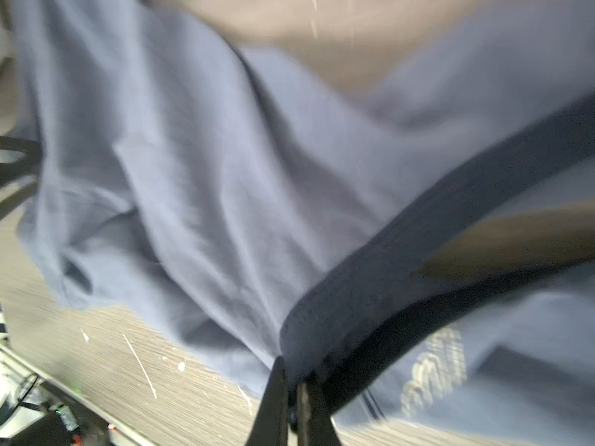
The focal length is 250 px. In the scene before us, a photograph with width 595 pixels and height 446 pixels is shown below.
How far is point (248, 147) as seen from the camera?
0.137m

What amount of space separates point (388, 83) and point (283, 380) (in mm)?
130

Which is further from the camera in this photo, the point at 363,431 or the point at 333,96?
the point at 363,431

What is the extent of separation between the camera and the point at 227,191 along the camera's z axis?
141 mm

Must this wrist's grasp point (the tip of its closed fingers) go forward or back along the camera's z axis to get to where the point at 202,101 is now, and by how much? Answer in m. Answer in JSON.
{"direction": "forward", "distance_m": 0.055}

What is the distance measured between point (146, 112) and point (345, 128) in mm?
116

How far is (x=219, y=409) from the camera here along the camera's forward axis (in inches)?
9.16

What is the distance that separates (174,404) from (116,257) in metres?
0.184

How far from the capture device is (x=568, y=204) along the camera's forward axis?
0.108 meters

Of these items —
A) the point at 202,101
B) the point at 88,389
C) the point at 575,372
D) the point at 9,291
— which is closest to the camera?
the point at 575,372

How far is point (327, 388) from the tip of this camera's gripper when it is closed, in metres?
0.017

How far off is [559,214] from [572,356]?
0.184 ft

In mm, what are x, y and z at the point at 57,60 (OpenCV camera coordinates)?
(-185, -117, 191)

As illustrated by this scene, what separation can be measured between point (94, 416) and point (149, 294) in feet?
1.111

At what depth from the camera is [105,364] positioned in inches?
12.67

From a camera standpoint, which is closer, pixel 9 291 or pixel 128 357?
pixel 128 357

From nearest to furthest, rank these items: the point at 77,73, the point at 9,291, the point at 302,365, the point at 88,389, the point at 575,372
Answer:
the point at 302,365
the point at 575,372
the point at 77,73
the point at 88,389
the point at 9,291

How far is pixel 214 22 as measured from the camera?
0.155 meters

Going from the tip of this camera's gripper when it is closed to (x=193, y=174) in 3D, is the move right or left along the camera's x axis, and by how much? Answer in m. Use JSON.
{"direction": "left", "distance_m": 0.058}

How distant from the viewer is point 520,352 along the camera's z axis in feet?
0.377

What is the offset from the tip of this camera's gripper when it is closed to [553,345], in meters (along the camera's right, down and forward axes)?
(0.112, -0.002, 0.015)

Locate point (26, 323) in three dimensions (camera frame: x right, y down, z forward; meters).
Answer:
(-0.474, 0.165, 0.428)

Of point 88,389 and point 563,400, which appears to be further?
point 88,389

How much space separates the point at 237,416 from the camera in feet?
0.734

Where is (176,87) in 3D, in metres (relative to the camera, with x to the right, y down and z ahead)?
(-0.073, -0.076, 0.150)

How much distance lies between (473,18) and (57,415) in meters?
0.622

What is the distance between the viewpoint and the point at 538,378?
0.111 metres
